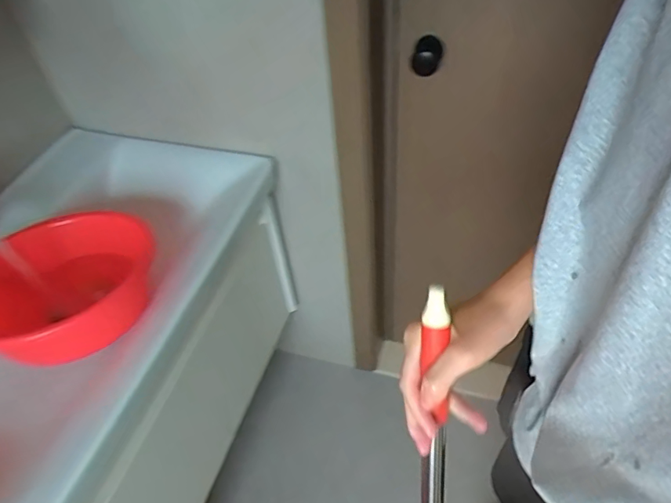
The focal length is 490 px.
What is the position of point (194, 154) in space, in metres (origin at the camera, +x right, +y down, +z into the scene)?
(-0.309, -0.212, 1.083)

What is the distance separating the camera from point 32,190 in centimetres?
102.5

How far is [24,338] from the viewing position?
27.16 inches

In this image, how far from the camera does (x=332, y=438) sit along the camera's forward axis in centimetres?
148.0

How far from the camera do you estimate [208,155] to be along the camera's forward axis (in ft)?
3.525

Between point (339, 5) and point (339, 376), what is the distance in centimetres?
110.8

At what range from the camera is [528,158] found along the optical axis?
4.778ft

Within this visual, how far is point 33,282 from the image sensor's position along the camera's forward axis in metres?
0.871

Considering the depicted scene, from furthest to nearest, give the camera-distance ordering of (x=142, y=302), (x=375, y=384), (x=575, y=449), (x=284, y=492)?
(x=375, y=384)
(x=284, y=492)
(x=142, y=302)
(x=575, y=449)

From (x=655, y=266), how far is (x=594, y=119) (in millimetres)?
130

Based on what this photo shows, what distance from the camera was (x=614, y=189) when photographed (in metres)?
0.313

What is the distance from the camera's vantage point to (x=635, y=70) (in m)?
0.307

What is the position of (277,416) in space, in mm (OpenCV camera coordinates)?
(-170, 489, 1464)

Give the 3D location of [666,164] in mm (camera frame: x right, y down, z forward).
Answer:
(177, -47, 255)

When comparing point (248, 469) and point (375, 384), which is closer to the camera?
point (248, 469)

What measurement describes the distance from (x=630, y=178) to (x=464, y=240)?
1.291 m

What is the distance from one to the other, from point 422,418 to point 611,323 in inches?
6.99

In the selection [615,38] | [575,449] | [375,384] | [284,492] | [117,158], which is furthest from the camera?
[375,384]

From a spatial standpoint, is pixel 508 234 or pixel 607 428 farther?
pixel 508 234

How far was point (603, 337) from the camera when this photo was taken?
0.313 meters

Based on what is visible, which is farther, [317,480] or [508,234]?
[508,234]

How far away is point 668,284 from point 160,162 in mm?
1031

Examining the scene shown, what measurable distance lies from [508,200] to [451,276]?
1.002 ft
